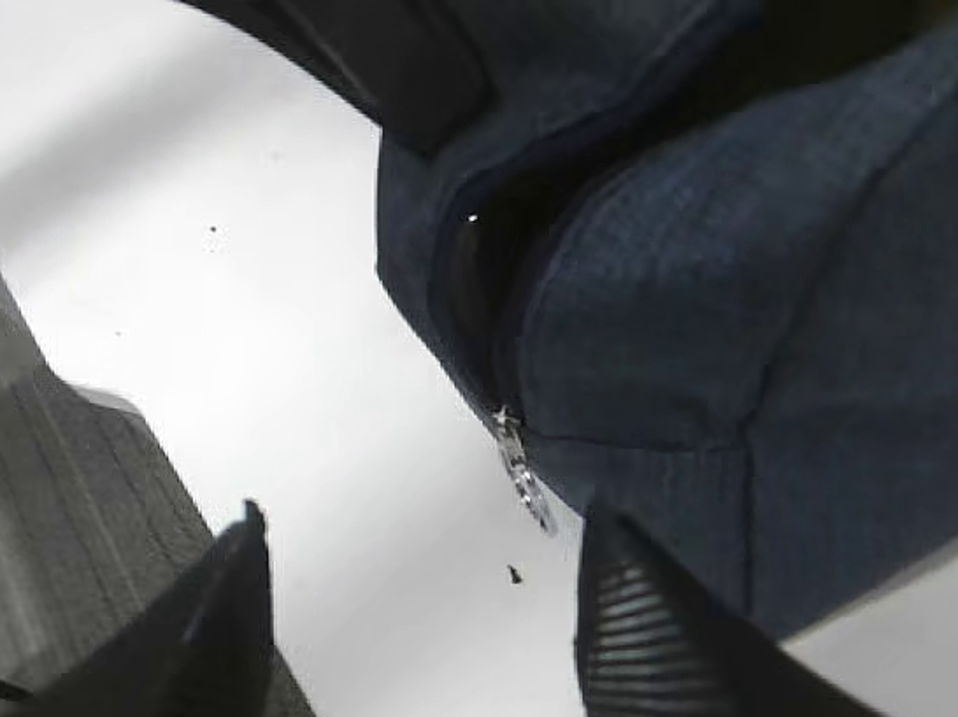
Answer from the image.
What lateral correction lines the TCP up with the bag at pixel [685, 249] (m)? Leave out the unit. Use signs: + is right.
0.048

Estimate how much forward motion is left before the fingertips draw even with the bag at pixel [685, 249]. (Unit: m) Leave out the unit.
0.050

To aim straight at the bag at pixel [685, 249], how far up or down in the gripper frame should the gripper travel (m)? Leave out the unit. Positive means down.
-0.032

